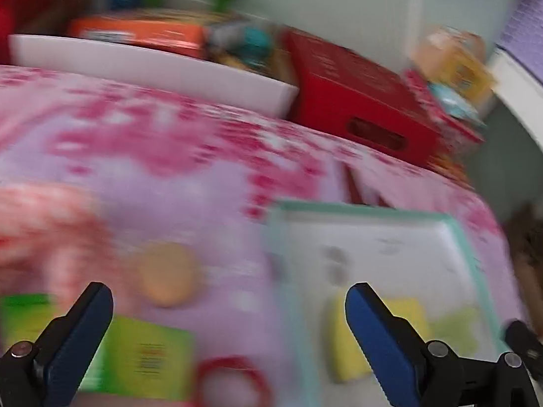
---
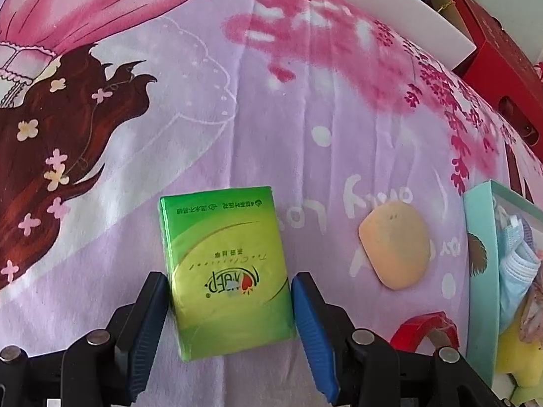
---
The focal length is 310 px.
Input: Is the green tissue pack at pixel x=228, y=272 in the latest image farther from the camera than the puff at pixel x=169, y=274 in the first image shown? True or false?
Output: false
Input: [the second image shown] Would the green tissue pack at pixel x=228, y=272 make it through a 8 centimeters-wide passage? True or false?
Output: true
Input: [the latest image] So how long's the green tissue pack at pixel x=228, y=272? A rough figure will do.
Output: approximately 6 centimeters
